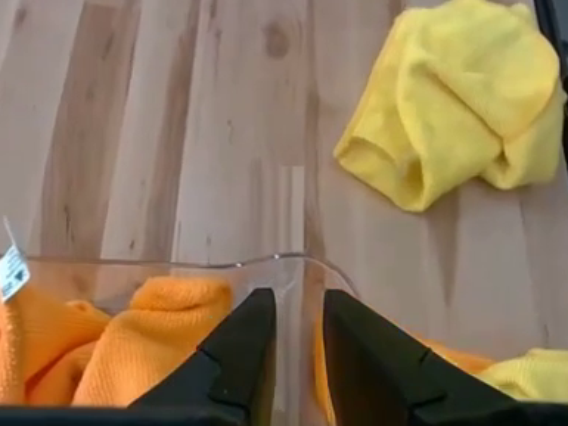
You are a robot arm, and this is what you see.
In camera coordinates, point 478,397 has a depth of 6.1 centimeters.
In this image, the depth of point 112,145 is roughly 32.5 centimeters.
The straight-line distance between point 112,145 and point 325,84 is 17.1 centimeters.
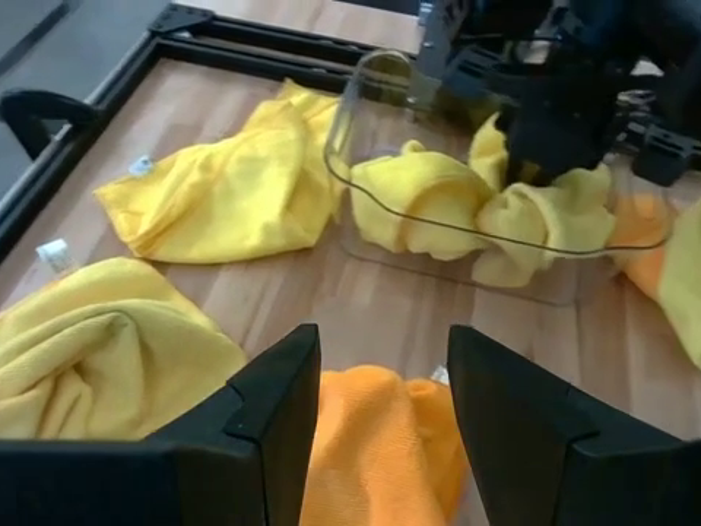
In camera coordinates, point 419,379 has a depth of 37.2 centimeters.
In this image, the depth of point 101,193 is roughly 43.8 centimeters.
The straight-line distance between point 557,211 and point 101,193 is 39.8 centimeters.
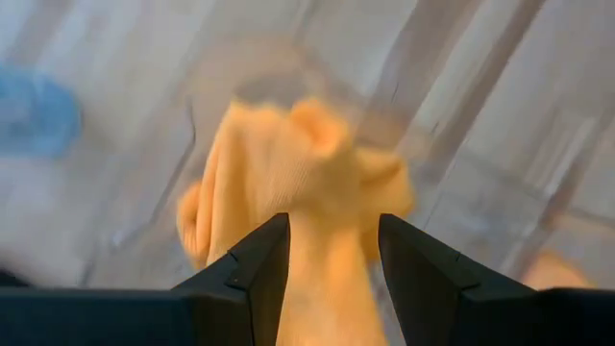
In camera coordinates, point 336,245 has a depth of 18.2 centimeters.
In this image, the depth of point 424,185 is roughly 24.8 centimeters.
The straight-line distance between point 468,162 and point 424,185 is 4.1 centimeters.
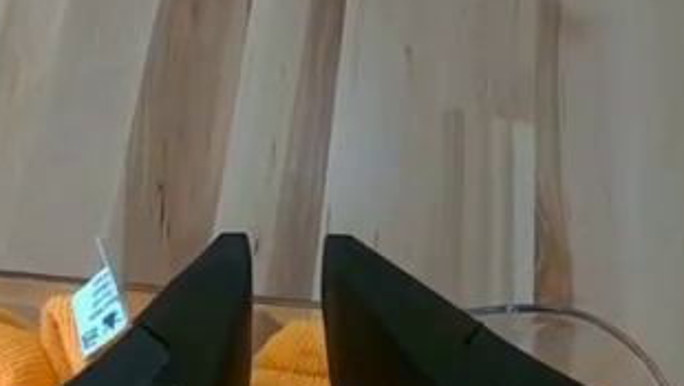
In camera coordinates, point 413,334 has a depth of 7.6 centimeters.
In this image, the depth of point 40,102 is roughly 30.7 centimeters.
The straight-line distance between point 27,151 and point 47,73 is 3.9 centimeters.
